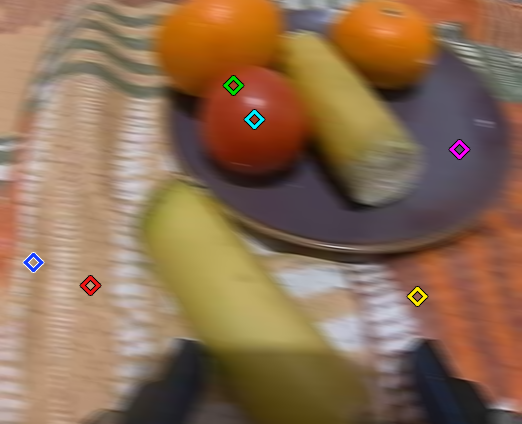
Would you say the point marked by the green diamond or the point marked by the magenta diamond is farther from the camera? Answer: point marked by the magenta diamond
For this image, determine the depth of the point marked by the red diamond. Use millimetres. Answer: 140
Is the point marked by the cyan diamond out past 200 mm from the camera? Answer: No.
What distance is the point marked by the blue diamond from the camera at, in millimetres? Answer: 143
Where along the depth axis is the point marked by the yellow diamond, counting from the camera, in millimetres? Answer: 131
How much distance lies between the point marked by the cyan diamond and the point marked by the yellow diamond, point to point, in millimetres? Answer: 94
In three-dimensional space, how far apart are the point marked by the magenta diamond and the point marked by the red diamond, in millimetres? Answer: 192
